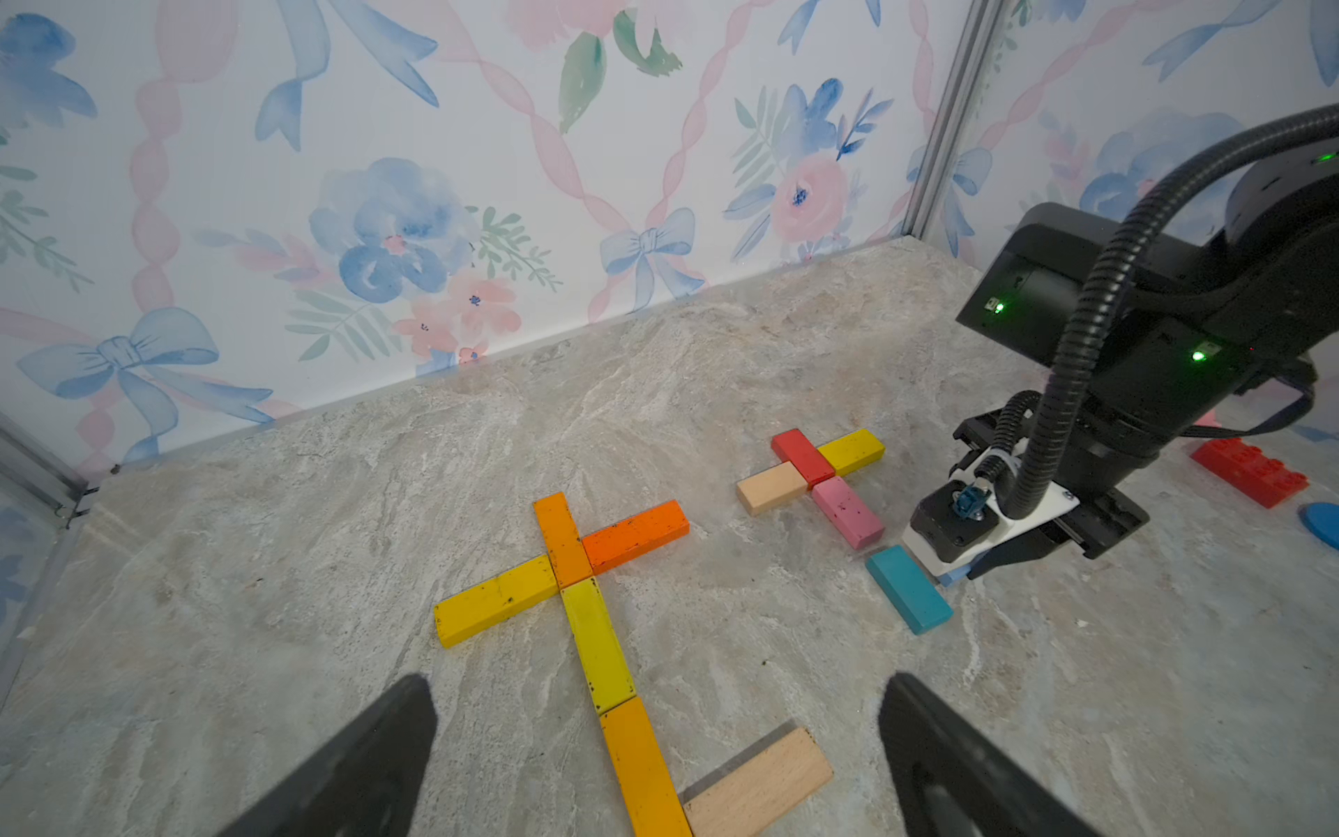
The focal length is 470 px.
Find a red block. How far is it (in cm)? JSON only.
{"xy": [797, 451], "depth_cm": 45.4}
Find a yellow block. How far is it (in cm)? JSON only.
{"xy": [490, 602], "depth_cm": 35.7}
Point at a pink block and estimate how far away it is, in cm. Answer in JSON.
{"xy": [839, 501], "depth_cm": 41.4}
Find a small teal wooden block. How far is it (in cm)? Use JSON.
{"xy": [913, 594], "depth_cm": 35.4}
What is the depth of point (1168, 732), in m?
0.30
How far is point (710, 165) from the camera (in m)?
0.61
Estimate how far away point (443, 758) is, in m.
0.30
